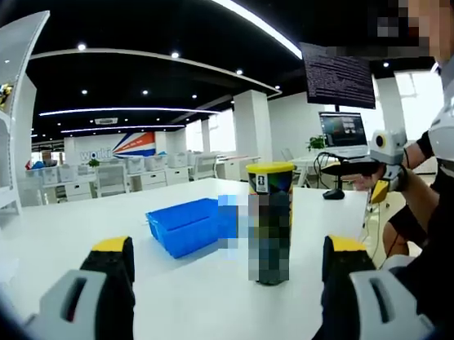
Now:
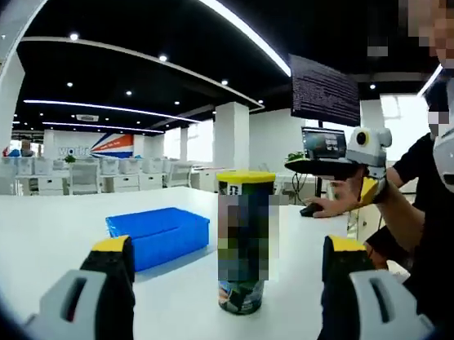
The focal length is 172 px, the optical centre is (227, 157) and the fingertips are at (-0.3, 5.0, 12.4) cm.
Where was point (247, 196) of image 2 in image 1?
[269, 186]
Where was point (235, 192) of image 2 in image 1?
[262, 181]
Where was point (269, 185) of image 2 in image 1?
[289, 174]
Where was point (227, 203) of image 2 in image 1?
[255, 191]
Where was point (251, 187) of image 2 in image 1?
[274, 176]
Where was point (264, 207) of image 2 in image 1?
[286, 191]
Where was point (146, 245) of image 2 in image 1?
[178, 236]
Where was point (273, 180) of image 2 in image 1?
[293, 168]
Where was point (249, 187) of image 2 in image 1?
[273, 176]
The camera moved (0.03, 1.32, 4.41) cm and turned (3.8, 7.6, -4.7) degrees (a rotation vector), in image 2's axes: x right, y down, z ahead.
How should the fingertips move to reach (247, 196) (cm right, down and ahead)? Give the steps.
Match in image 1: (269, 186)
Lens distortion: small
With the camera's turn undone = (269, 186) rotated by (-3.8, -7.6, 4.7) degrees = (243, 200)
Shift in x = 243 - 247 = -4 px, too small to triangulate
Depth ≈ 16.3 cm
Right of the camera ≈ 1.9 cm
Down from the camera ≈ 3.9 cm
From the fingertips = (right, down, depth) - fingertips = (1.9, 3.9, 16.3) - (-0.3, 5.0, 12.4) = (2.2, -1.1, 3.9) cm
If I closed now, would that point be between the fingertips? no
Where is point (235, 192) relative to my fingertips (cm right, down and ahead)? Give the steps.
Match in image 1: (262, 181)
Lens distortion: small
With the camera's turn undone = (262, 181) rotated by (-3.8, -7.6, 4.7) degrees = (236, 194)
Shift in y = 194 - 192 = 2 px, too small to triangulate
Depth ≈ 16.4 cm
Right of the camera ≈ 0.7 cm
Down from the camera ≈ 3.5 cm
From the fingertips = (right, down, depth) - fingertips = (0.7, 3.5, 16.4) - (-0.3, 5.0, 12.4) = (1.0, -1.5, 4.0) cm
If I closed now, would that point be between the fingertips? no
